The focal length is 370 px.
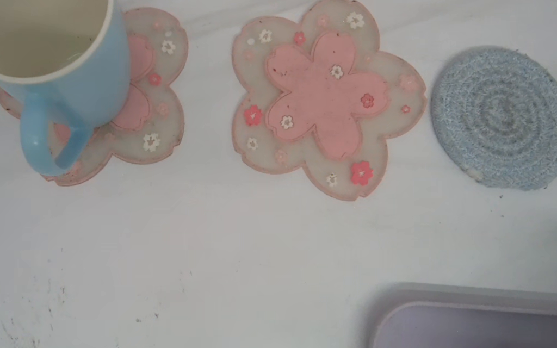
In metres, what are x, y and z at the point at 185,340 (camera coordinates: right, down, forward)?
(-0.065, 0.110, 0.246)

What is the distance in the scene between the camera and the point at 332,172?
292mm

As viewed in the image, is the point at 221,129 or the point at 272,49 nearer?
the point at 221,129

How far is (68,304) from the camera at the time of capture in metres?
0.232

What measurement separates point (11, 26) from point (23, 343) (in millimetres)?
197

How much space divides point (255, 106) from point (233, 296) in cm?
13.5

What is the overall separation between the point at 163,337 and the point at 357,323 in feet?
0.449

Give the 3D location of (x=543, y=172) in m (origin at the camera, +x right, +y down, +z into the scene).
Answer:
(0.192, 0.000, 0.324)

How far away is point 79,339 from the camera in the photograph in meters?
0.230

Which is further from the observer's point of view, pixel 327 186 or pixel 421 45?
pixel 421 45

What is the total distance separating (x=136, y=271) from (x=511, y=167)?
289 millimetres

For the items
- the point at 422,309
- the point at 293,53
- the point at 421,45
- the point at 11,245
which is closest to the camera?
the point at 11,245

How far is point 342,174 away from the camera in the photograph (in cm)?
29.4

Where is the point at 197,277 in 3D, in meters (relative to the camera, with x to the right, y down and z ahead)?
(-0.059, 0.070, 0.256)

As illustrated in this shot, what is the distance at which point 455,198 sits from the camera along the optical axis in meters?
0.309

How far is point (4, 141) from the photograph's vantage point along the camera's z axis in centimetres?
24.2

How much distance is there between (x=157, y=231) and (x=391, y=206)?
175mm

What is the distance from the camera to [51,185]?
0.802 ft

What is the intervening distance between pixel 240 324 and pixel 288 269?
0.050 m

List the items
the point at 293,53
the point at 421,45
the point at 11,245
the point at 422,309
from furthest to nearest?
the point at 421,45 > the point at 293,53 > the point at 422,309 > the point at 11,245

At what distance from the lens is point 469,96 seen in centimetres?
32.4

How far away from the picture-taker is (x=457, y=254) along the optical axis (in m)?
0.301

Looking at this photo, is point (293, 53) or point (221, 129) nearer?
point (221, 129)
